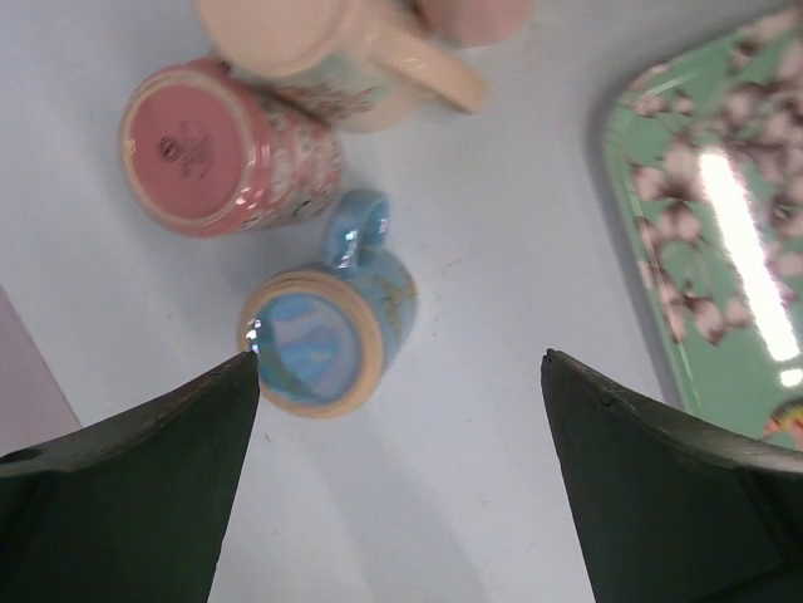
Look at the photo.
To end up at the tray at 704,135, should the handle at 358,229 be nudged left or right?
right
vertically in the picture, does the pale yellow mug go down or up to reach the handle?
down
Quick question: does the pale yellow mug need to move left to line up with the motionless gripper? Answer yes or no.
no
